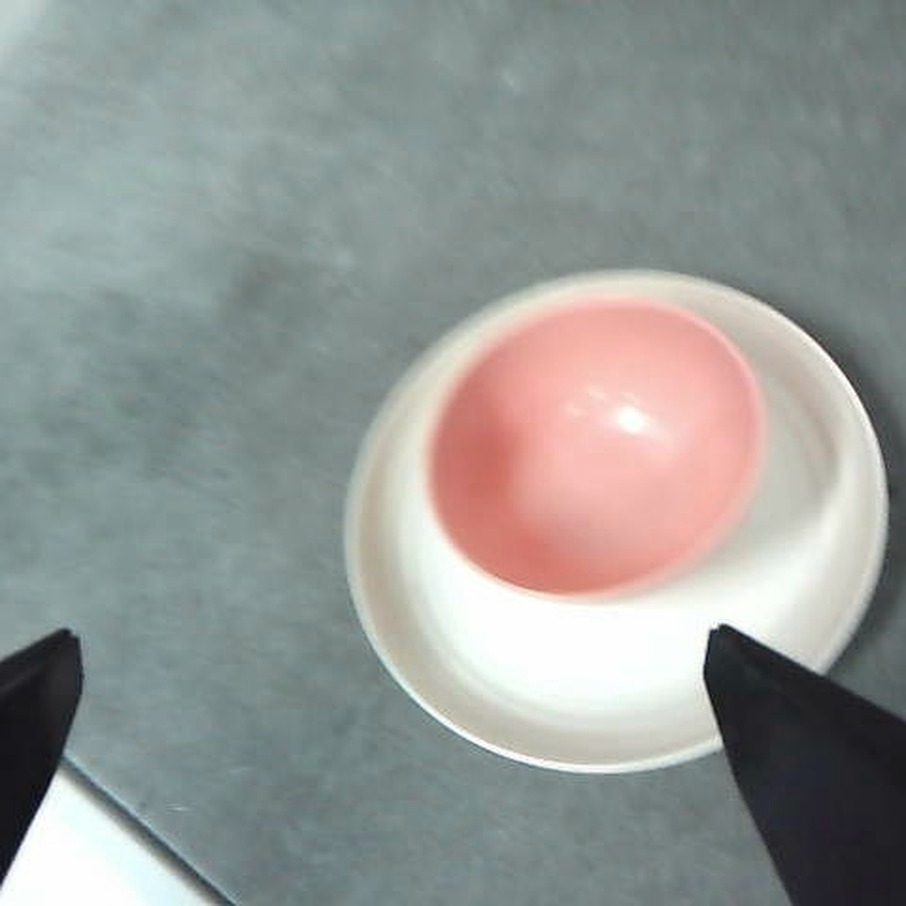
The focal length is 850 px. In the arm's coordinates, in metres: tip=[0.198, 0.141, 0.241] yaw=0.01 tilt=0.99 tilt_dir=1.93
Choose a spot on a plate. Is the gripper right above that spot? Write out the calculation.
Plate: pixel (569, 684)
Spot straight below the gripper: (691, 831)
Offset right in the picture ≈ -0.034 m
Offset up in the picture ≈ 0.051 m
Picture right, in the arm's axes = (cos(yaw), sin(yaw)) = (cos(0.01), sin(0.01)) = (1.000, 0.010)
Picture up, in the arm's axes = (-sin(yaw), cos(yaw)) = (-0.010, 1.000)
Move = offset right × picture right + offset up × picture up = -0.034 × (1.000, 0.010) + 0.051 × (-0.010, 1.000) = (-0.035, 0.051) m
Target = tip + move = (0.198, 0.141) + (-0.035, 0.051) = (0.163, 0.192) m
Distance to move = √((-0.035)² + 0.051²) = 0.062 m
Lined up (within 0.02 m)? 0.062 ≥ 0.02, so no
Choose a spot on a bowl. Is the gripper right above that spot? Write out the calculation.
Bowl: pixel (597, 442)
Spot straight below the gripper: (691, 831)
Offset right in the picture ≈ -0.011 m
Offset up in the picture ≈ 0.149 m
Picture right, in the arm's axes = (cos(yaw), sin(yaw)) = (cos(0.01), sin(0.01)) = (1.000, 0.010)
Picture up, in the arm's axes = (-sin(yaw), cos(yaw)) = (-0.010, 1.000)
Move = offset right × picture right + offset up × picture up = -0.011 × (1.000, 0.010) + 0.149 × (-0.010, 1.000) = (-0.012, 0.149) m
Target = tip + move = (0.198, 0.141) + (-0.012, 0.149) = (0.186, 0.290) m
Distance to move = √((-0.012)² + 0.149²) = 0.149 m
Lined up (within 0.02 m)? 0.149 ≥ 0.02, so no
